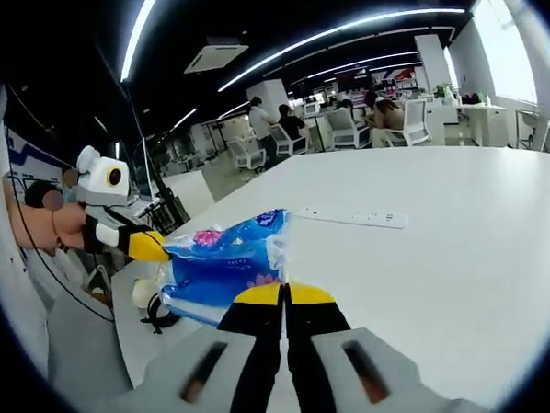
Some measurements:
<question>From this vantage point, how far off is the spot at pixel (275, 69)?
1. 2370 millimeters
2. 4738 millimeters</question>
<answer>2</answer>
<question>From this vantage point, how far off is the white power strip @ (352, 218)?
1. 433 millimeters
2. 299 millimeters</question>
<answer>1</answer>
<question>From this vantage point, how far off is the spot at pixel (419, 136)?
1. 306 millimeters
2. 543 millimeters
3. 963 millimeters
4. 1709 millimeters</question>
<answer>4</answer>
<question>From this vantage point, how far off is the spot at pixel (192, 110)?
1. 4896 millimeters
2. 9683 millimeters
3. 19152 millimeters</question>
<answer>1</answer>
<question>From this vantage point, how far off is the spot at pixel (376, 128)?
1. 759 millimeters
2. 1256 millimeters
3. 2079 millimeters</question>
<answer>3</answer>
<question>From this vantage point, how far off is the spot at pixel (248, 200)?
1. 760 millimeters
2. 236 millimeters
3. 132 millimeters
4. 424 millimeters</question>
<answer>1</answer>
